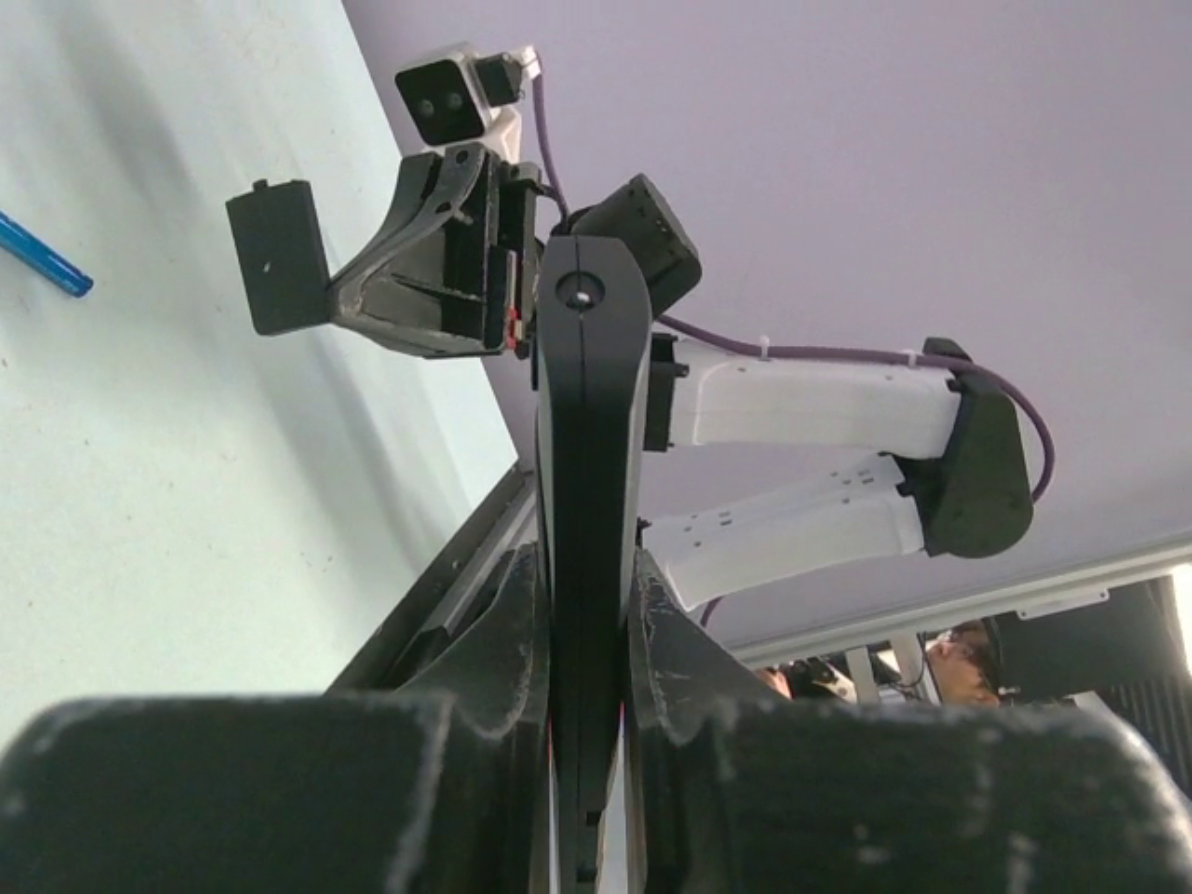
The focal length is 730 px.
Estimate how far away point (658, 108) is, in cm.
74.1
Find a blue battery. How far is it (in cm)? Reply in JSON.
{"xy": [40, 256], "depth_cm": 28.9}
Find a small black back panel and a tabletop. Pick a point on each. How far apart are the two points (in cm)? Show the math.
Small black back panel: pixel (278, 256), depth ≈ 28.7 cm
Tabletop: pixel (168, 524), depth ≈ 32.2 cm
Gap in the image plane ≈ 12.8 cm
Depth gap = 32.2 − 28.7 = 3.5 cm
Straight-line distance = √(gap in the image plane² + depth gap²) = √(12.8² + 3.5²) = 13.3 cm
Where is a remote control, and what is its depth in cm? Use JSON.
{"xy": [593, 464], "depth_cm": 8.5}
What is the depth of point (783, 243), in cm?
76.5
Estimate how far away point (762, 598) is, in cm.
90.8
